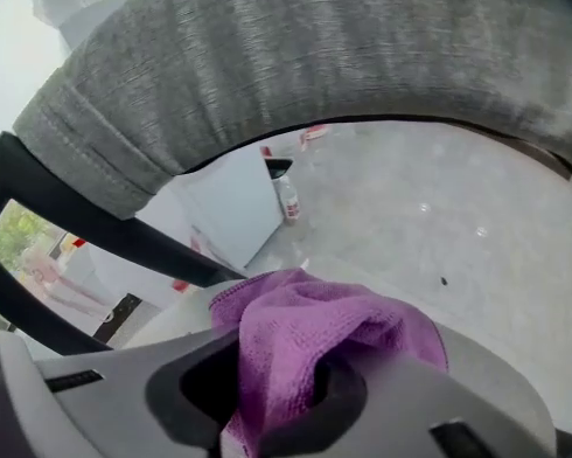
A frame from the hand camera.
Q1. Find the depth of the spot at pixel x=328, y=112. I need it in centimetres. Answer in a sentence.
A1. Its depth is about 10.0 cm.

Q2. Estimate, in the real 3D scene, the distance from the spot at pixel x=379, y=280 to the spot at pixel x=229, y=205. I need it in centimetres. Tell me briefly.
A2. Roughly 52.7 cm in a straight line.

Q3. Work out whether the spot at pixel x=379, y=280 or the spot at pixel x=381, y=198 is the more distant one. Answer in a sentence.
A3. It would be the spot at pixel x=381, y=198.

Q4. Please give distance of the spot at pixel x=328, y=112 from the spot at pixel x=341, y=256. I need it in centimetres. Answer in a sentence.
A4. That's roughly 56.9 cm.

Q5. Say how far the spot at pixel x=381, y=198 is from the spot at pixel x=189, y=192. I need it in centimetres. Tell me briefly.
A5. 75.5 cm or so.

